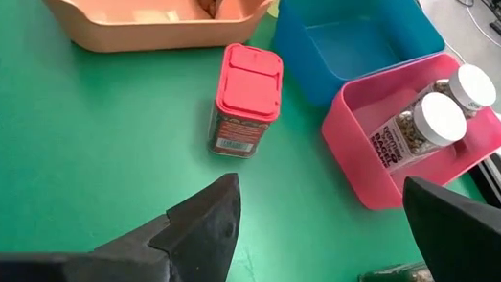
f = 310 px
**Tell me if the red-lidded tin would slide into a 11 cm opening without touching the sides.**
Yes

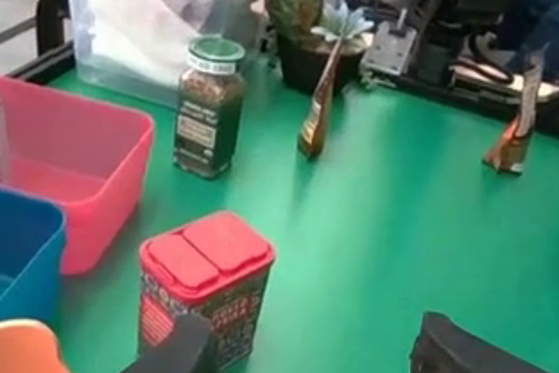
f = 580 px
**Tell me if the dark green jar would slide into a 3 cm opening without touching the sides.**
No

